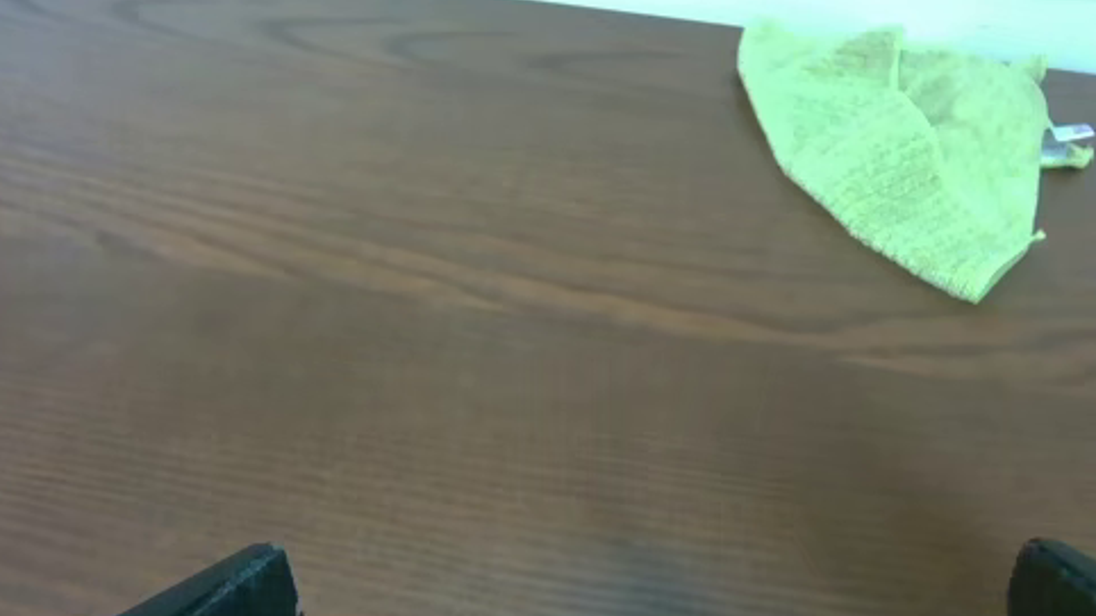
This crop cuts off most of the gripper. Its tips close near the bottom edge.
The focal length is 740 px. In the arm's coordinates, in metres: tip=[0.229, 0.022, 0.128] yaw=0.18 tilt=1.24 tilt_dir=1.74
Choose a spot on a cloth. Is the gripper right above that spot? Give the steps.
Cloth: pixel (903, 126)
Where the gripper would land: below the image
Error right in the image ≈ 0.146 m
Error up in the image ≈ 0.325 m
Image right, in the arm's axes = (cos(yaw), sin(yaw)) = (cos(0.18), sin(0.18)) = (0.984, 0.179)
Image up, in the arm's axes = (-sin(yaw), cos(yaw)) = (-0.179, 0.984)
Move = error right × image right + error up × image up = 0.146 × (0.984, 0.179) + 0.325 × (-0.179, 0.984) = (0.085, 0.346) m
Target = tip + move = (0.229, 0.022) + (0.085, 0.346) = (0.314, 0.368) m
Distance to move = √(0.085² + 0.346²) = 0.356 m
Lined up (within 0.02 m)? 0.356 ≥ 0.02, so no
